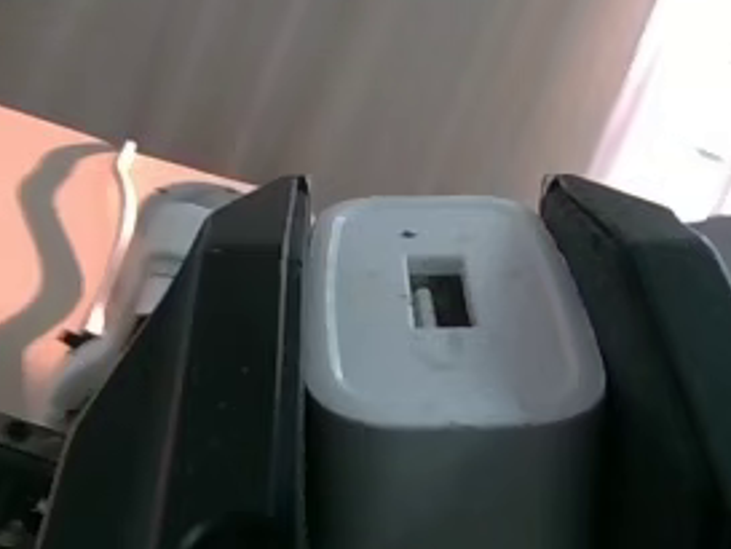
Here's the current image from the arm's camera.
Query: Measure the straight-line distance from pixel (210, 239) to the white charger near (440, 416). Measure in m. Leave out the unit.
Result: 0.023
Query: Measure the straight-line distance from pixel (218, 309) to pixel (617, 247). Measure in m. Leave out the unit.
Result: 0.030
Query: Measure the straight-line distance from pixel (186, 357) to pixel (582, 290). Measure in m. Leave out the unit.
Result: 0.032
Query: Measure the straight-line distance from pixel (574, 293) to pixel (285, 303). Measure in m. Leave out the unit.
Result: 0.023
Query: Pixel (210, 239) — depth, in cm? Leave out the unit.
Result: 8.3
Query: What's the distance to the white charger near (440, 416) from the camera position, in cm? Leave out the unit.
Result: 7.2
